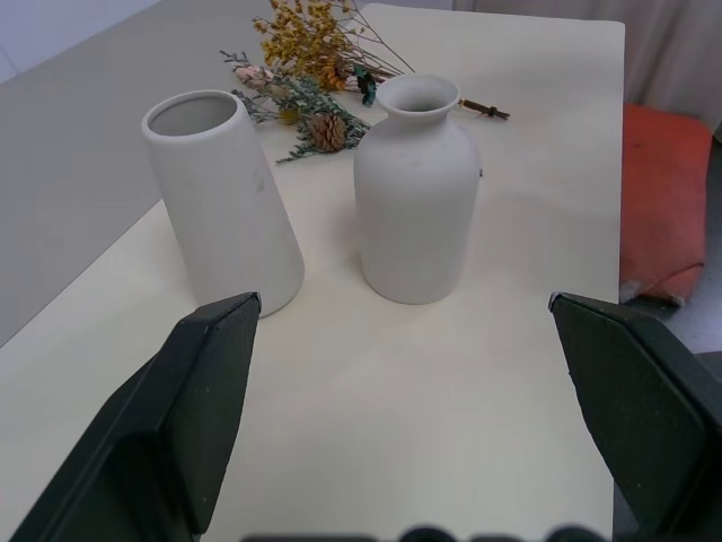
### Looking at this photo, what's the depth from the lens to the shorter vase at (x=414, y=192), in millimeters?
249 mm from the camera.

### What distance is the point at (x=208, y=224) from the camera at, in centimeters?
Around 25.6 cm.

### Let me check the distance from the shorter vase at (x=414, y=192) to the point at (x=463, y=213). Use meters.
Roughly 0.038 m.

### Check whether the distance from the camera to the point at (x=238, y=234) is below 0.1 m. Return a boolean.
false

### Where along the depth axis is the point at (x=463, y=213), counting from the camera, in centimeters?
Looks like 26.8 cm.

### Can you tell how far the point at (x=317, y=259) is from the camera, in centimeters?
Its depth is about 34.6 cm.

